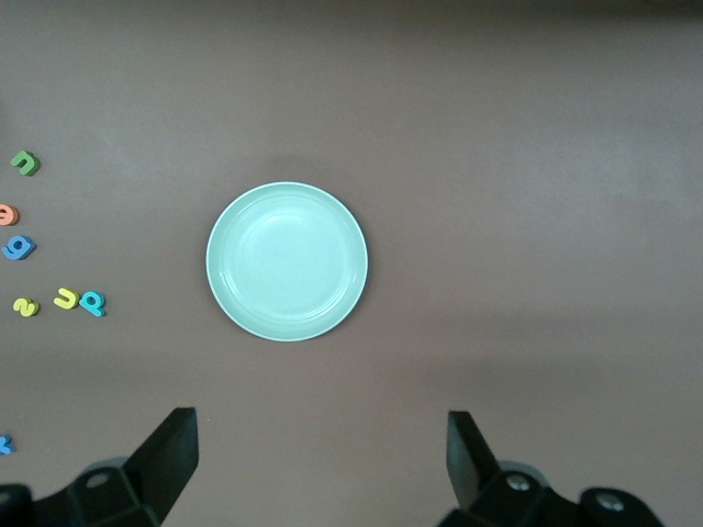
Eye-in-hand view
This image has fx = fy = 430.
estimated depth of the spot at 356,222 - 52.2 centimetres
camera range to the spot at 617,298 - 57.1 centimetres
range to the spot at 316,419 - 57.5 centimetres
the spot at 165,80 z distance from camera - 52.3 centimetres
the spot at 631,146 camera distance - 55.2 centimetres
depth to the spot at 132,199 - 53.7 centimetres
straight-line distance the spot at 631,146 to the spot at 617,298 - 20.1 centimetres
